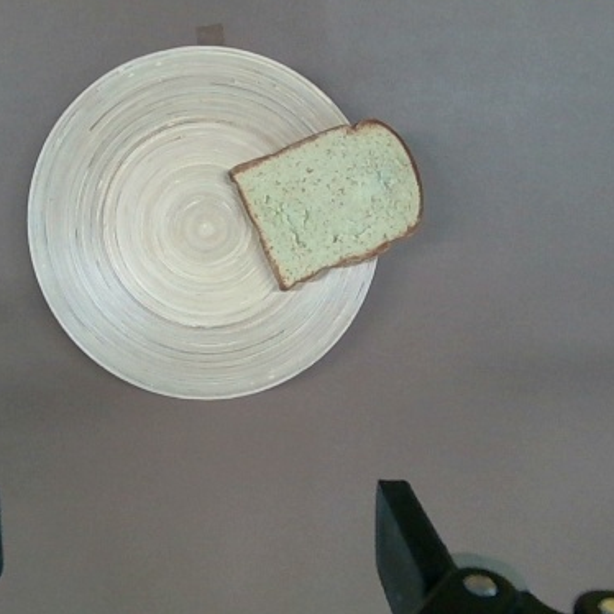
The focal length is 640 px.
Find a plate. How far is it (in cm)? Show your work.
Location: (140, 250)
Opposite edges: (161, 51), (229, 397)
Span in pixels = √((229 − 161)² + (397 − 51)²) = 353 px
True span ≈ 30.2 cm
Depth = focal length × true span / span in pixels = 640 × 30.2 / 353 = 54.8 cm
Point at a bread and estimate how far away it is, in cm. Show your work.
Location: (329, 201)
Opposite edges: (256, 232), (415, 166)
Span in pixels = √((415 − 256)² + (232 − 166)²) = 172 px
True span ≈ 14.1 cm
Depth = focal length × true span / span in pixels = 640 × 14.1 / 172 = 52.5 cm
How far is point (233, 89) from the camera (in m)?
0.533
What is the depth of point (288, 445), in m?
0.603
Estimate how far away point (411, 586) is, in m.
0.119
